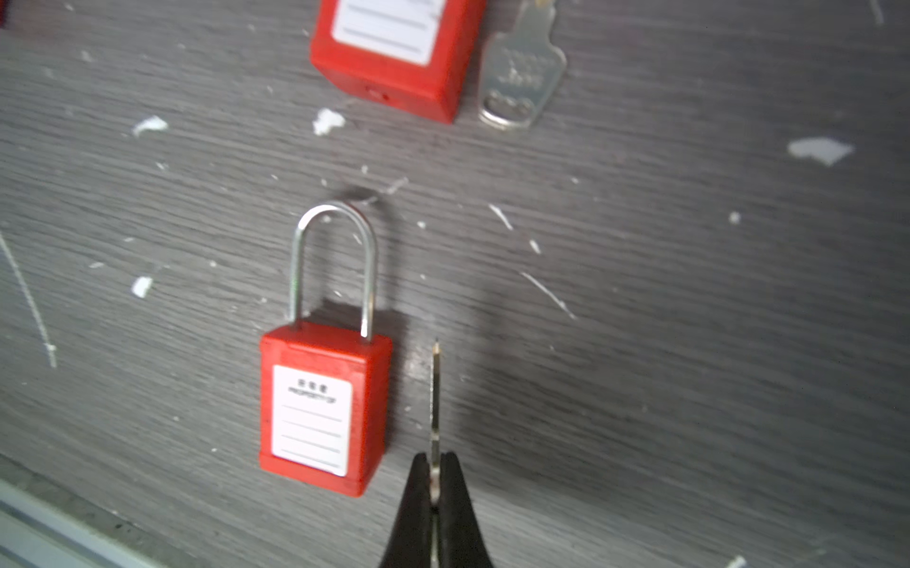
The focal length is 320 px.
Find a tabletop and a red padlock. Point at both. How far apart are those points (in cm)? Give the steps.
Tabletop: pixel (690, 394), depth ≈ 9.4 cm
Red padlock: pixel (323, 408), depth ≈ 9.9 cm
Offset in the image plane ≈ 11.1 cm
Depth offset = 9.9 - 9.4 = 0.5 cm
Distance = √(offset in the image plane² + depth offset²) = √(11.1² + 0.5²) = 11.1 cm
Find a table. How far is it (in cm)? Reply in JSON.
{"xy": [738, 443], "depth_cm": 9.3}
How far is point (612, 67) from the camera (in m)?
0.087
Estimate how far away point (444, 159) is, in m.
0.100
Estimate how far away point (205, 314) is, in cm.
12.9
